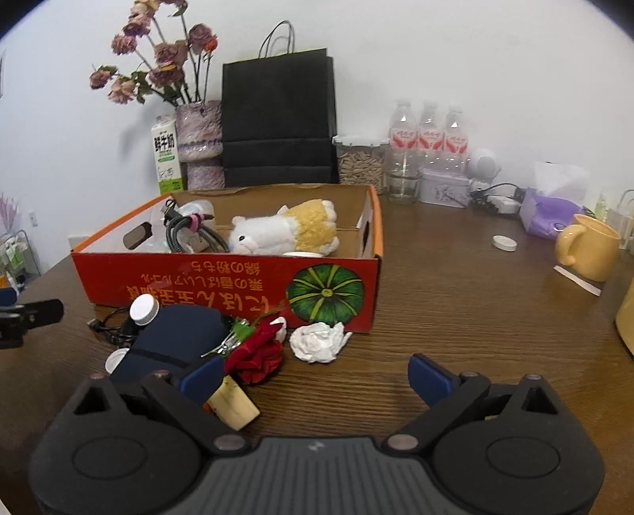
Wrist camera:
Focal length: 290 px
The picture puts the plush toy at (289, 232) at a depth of 29.7 centimetres.
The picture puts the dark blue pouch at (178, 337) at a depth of 19.9 centimetres.
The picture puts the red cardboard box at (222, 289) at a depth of 23.5 centimetres.
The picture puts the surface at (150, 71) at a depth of 51.1 centimetres.
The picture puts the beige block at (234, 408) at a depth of 16.0 centimetres.
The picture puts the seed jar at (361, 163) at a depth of 58.1 centimetres.
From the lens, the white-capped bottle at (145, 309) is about 23.5 centimetres away.
